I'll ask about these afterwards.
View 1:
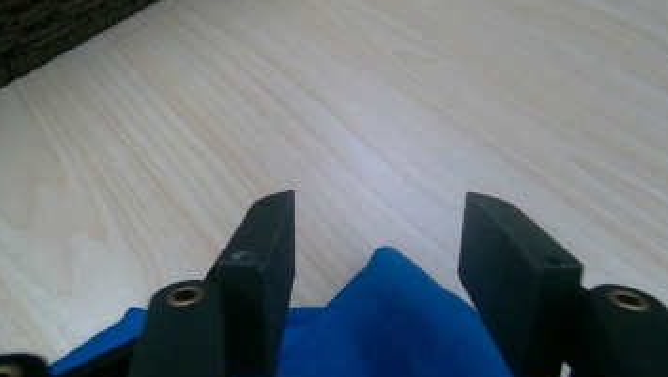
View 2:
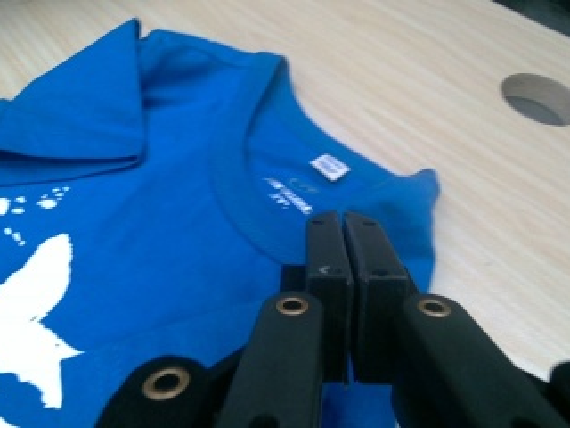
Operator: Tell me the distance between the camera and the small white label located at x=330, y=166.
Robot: 183 millimeters
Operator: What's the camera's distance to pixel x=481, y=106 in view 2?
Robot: 222 millimeters
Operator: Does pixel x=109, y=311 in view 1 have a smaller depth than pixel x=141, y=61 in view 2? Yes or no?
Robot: Yes
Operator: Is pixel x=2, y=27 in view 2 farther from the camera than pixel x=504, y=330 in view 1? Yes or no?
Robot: Yes
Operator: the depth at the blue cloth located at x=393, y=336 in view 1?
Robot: 138 millimeters
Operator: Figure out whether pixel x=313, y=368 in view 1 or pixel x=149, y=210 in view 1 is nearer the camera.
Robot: Pixel x=313, y=368 in view 1
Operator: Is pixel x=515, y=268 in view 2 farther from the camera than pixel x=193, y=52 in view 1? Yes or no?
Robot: No
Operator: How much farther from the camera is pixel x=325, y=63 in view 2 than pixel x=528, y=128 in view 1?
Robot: 57 millimeters
